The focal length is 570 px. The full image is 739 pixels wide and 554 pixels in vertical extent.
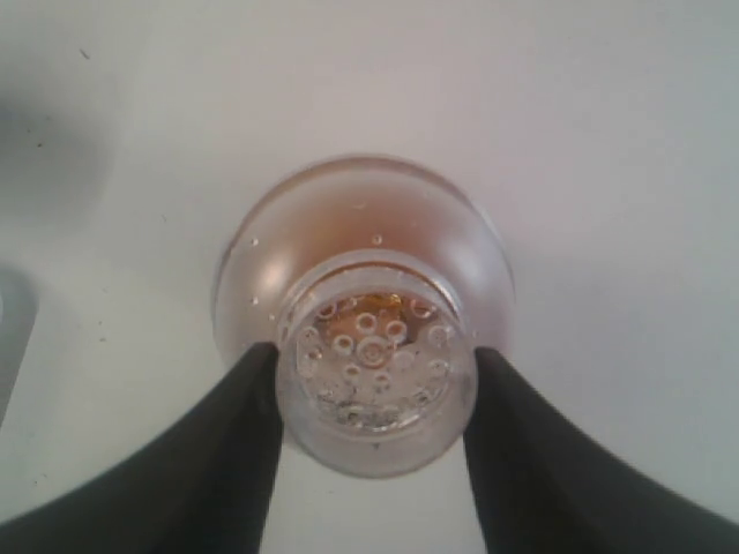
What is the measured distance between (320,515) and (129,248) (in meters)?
0.18

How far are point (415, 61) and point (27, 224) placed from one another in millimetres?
235

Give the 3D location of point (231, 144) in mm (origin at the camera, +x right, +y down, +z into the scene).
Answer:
(-77, -60, 320)

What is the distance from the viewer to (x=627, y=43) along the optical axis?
1.041 feet

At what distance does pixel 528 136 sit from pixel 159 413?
0.26 metres

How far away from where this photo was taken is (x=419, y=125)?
319 millimetres

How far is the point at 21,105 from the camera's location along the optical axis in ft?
1.05

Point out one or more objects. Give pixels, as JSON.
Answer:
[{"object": "dome cap", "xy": [370, 375]}]

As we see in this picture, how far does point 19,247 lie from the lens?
0.32 m

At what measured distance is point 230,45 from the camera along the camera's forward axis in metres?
0.32

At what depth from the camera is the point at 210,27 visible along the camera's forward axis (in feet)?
1.05

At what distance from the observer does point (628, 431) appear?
321 mm

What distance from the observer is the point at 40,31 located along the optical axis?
0.32 metres

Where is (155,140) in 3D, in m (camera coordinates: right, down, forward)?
(-0.119, -0.062, 0.321)

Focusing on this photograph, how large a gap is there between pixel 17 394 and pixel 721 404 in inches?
15.53
